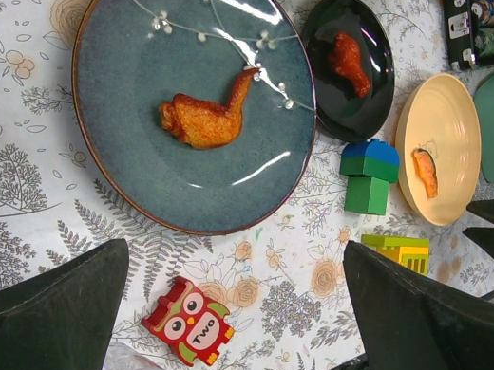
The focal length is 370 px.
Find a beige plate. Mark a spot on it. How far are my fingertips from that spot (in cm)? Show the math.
Where the fingertips would meet: at (236, 249), depth ≈ 14.9 cm
Beige plate: at (438, 120), depth ≈ 51.8 cm
Forward = object depth − fingertip depth = 51.8 − 14.9 = 36.9 cm
Right of the fingertips ≈ 28.0 cm
Down from the fingertips ≈ -13.5 cm
Distance = √(forward² + right² + down²) = √(36.9² + 28.0² + (-13.5)²) = 48.2 cm
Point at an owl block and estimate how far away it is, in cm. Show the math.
Pixel: (186, 320)
Edges: (171, 349), (211, 299)
Apparent size = √((211 − 171)² + (349 − 299)²) = 64 px
True size ≈ 4.8 cm
Depth = focal length × true size ÷ apparent size = 370 × 4.8 ÷ 64 = 27.8 cm
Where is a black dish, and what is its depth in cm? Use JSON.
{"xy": [351, 118], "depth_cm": 40.2}
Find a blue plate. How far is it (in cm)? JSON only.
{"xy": [161, 35], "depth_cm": 27.7}
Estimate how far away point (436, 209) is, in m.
0.513
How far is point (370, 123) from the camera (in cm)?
41.4
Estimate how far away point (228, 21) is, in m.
0.306
